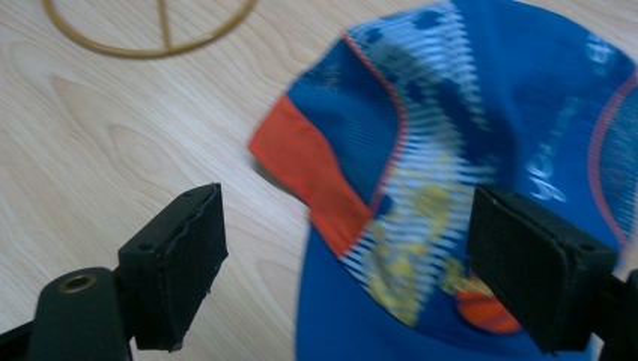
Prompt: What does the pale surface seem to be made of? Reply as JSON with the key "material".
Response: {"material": "wood or wood-look laminate"}

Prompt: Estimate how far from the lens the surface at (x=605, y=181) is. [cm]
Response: Its depth is about 14.5 cm.

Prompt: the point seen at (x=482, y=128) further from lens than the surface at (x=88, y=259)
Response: No.

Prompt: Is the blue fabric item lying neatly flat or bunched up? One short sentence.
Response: It is loosely bunched and folded over.

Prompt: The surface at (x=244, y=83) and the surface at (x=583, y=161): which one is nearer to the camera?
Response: Closer: the surface at (x=583, y=161)

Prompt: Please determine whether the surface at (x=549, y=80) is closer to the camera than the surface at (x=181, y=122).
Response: Yes.

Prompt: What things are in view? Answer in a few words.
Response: Patterned blue cloth, tan ring-shaped object, black gripper fingers, wood-look surface

